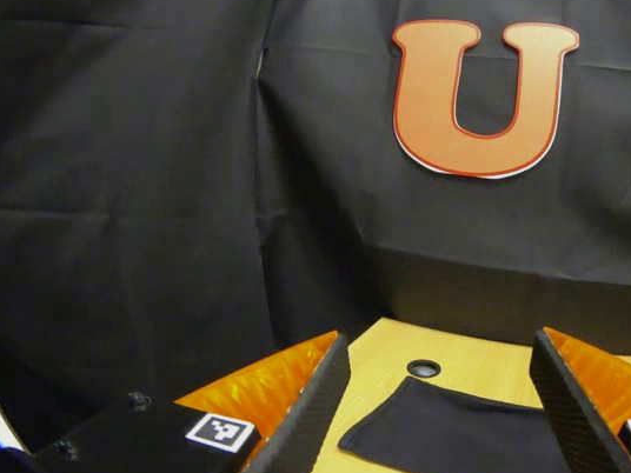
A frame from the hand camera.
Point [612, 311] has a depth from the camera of 17.9 inches.
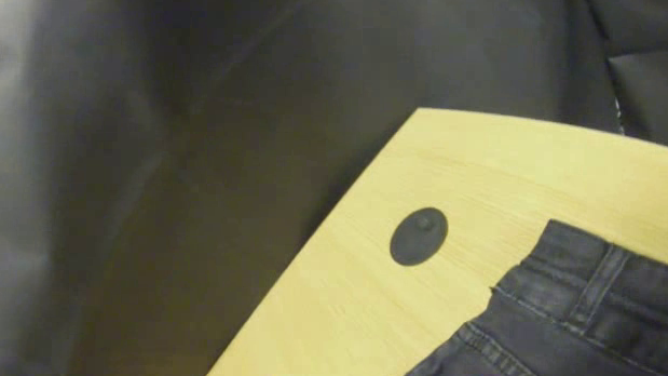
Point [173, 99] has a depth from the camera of 9.6 inches.
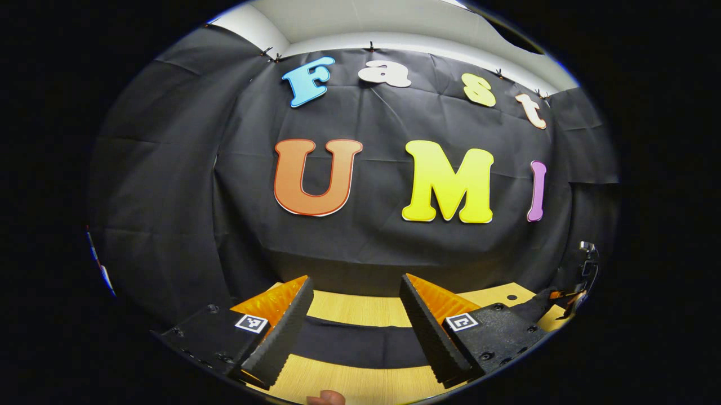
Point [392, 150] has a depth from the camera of 23.0 inches.
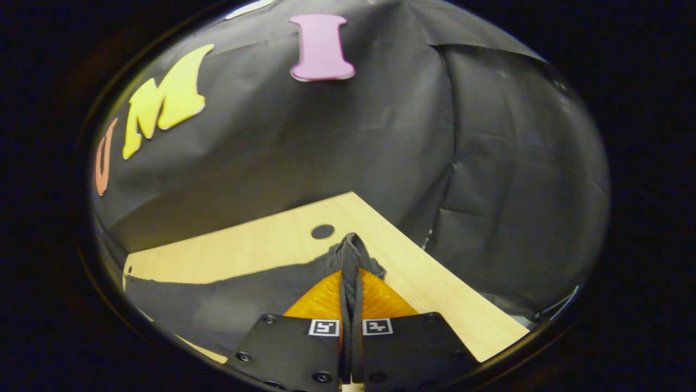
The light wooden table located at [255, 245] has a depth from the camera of 11.4 inches.
